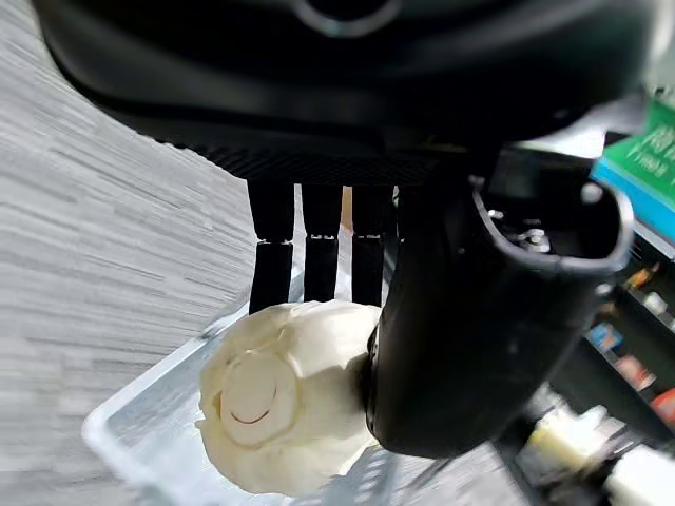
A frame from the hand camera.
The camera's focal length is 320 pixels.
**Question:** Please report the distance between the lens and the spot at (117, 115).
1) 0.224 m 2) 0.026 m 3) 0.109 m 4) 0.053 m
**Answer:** 4)

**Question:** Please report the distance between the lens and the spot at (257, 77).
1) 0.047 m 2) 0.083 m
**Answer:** 1)

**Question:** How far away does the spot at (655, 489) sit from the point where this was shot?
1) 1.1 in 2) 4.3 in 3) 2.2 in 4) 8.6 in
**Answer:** 4)

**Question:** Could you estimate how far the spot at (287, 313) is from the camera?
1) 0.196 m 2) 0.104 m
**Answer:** 2)

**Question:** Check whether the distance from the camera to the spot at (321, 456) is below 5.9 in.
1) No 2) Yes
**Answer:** 2)

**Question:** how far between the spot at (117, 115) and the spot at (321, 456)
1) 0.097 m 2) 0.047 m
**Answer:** 1)

